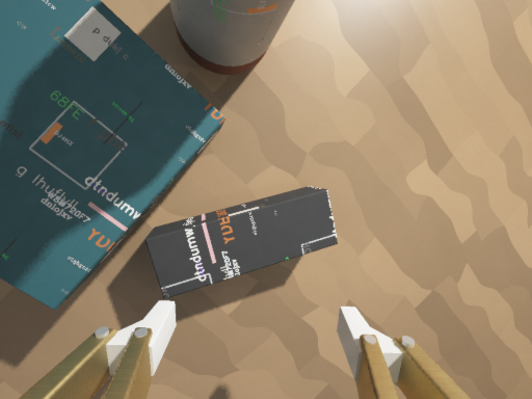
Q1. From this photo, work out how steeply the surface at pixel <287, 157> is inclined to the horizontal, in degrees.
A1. 0

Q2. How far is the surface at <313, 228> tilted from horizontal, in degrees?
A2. 0

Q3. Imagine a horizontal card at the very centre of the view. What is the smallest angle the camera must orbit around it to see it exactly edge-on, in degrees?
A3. 75

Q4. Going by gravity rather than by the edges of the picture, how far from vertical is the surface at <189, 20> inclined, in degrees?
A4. 0

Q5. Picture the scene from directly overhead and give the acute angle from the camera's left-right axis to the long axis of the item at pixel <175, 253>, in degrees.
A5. 13

